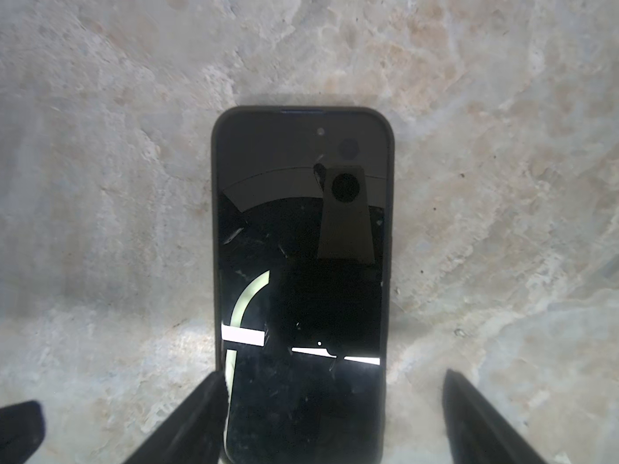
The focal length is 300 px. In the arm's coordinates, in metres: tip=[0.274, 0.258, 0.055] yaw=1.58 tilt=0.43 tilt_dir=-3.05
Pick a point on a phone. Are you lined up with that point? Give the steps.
Phone: pixel (300, 275)
Where the gripper would land: (335, 336)
Error right in the image ≈ -0.015 m
Error up in the image ≈ 0.026 m
Image right, in the arm's axes = (cos(yaw), sin(yaw)) = (cos(1.58), sin(1.58)) = (-0.009, 1.000)
Image up, in the arm's axes = (-sin(yaw), cos(yaw)) = (-1.000, -0.009)
Move = error right × image right + error up × image up = -0.015 × (-0.009, 1.000) + 0.026 × (-1.000, -0.009) = (-0.026, -0.015) m
New position = tip + move = (0.274, 0.258) + (-0.026, -0.015) = (0.248, 0.243) m
Distance to move = √((-0.026)² + (-0.015)²) = 0.030 m
Lined up (within 0.02 m)? 0.030 ≥ 0.02, so no
